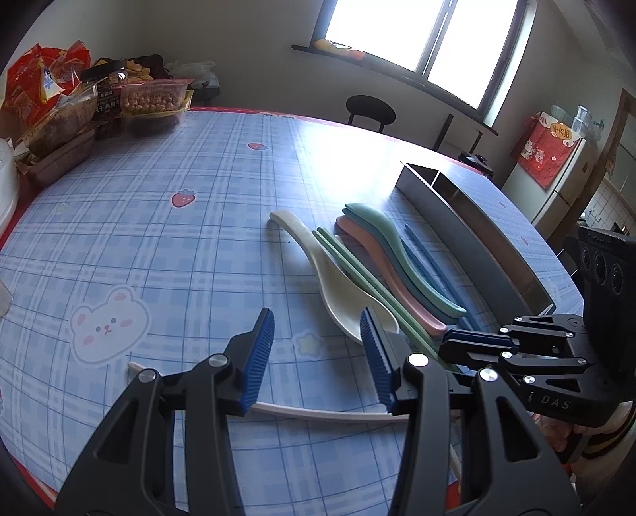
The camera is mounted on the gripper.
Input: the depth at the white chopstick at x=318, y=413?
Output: 11.4 centimeters
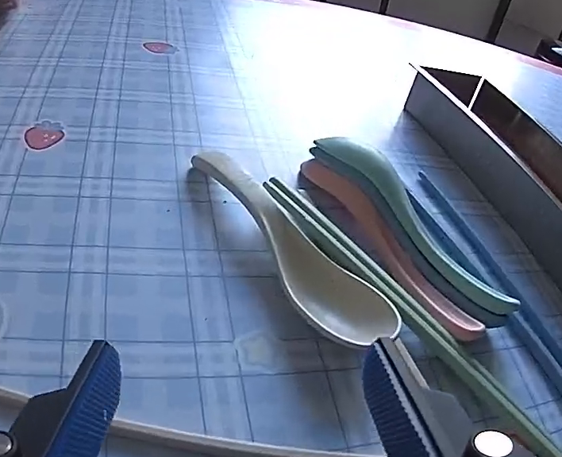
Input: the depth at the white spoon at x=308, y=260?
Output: 22.0 centimeters
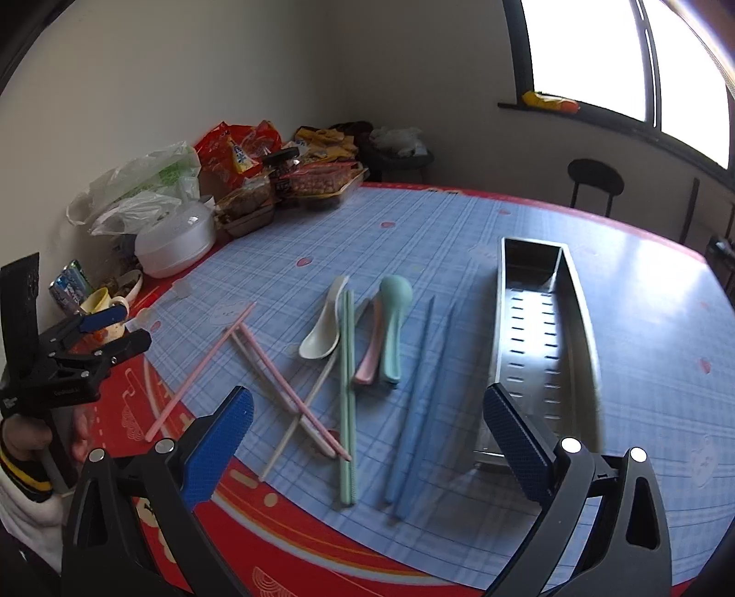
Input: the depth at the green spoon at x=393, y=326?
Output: 27.1 centimeters
